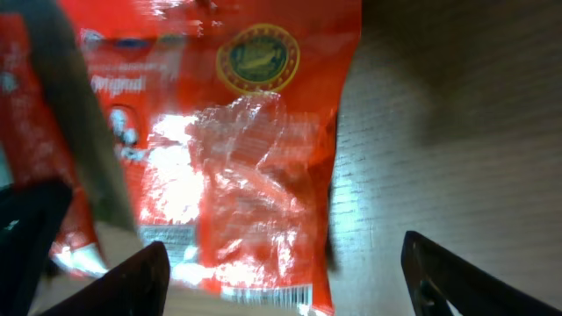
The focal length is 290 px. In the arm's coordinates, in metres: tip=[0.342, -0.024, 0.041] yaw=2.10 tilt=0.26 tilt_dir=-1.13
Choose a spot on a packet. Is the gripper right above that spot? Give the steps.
Packet: pixel (219, 102)
Where the gripper would land: (306, 186)
Offset right in the image ≈ -0.033 m
Offset up in the image ≈ 0.044 m
Image right, in the arm's axes = (cos(yaw), sin(yaw)) = (cos(2.10), sin(2.10)) = (-0.505, 0.863)
Image up, in the arm's axes = (-sin(yaw), cos(yaw)) = (-0.863, -0.505)
Move = offset right × image right + offset up × image up = -0.033 × (-0.505, 0.863) + 0.044 × (-0.863, -0.505) = (-0.021, -0.051) m
Goal = tip + move = (0.342, -0.024) + (-0.021, -0.051) = (0.321, -0.075) m
Length of the move = √((-0.021)² + (-0.051)²) = 0.055 m
Lined up (within 0.02 m)? 0.055 ≥ 0.02, so no
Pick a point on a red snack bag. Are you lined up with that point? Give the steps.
Red snack bag: pixel (38, 161)
Where the gripper would land: (306, 186)
Offset right in the image ≈ -0.138 m
Offset up in the image ≈ 0.008 m
Image right, in the arm's axes = (cos(yaw), sin(yaw)) = (cos(2.10), sin(2.10)) = (-0.505, 0.863)
Image up, in the arm's axes = (-sin(yaw), cos(yaw)) = (-0.863, -0.505)
Move = offset right × image right + offset up × image up = -0.138 × (-0.505, 0.863) + 0.008 × (-0.863, -0.505) = (0.063, -0.123) m
Goal = tip + move = (0.342, -0.024) + (0.063, -0.123) = (0.405, -0.147) m
Length of the move = √(0.063² + (-0.123)²) = 0.138 m
Lined up (within 0.02 m)? 0.138 ≥ 0.02, so no
